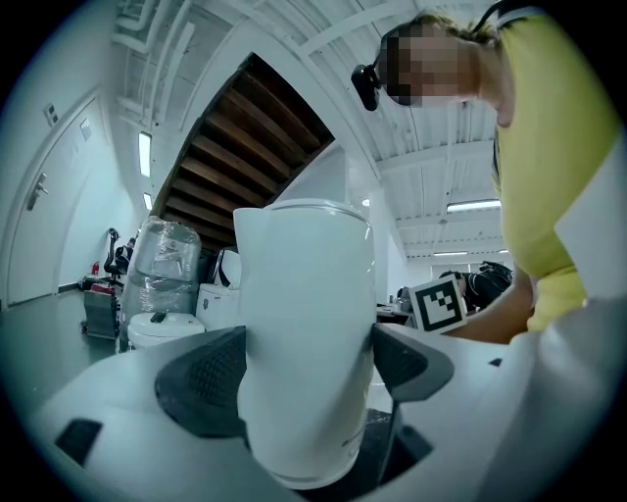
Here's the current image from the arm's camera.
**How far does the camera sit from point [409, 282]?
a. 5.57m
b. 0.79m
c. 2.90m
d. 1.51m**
a.

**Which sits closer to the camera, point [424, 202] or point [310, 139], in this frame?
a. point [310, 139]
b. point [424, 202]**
a.

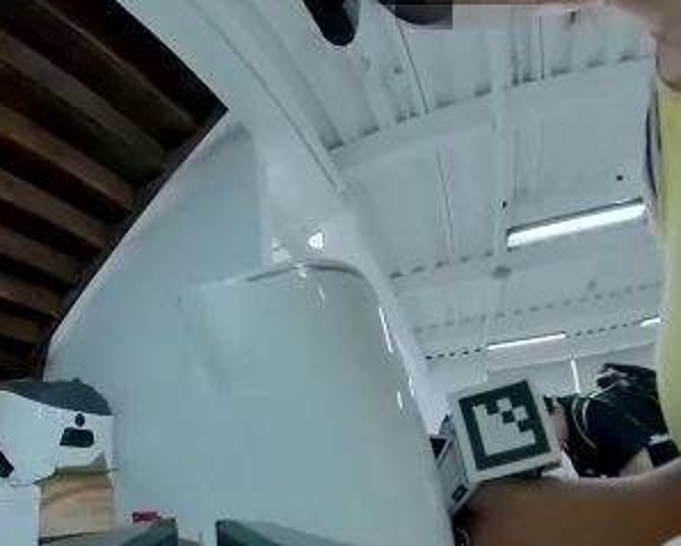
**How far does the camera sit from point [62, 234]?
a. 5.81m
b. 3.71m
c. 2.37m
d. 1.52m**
d.

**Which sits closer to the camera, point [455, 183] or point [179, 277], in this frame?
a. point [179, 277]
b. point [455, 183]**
a.

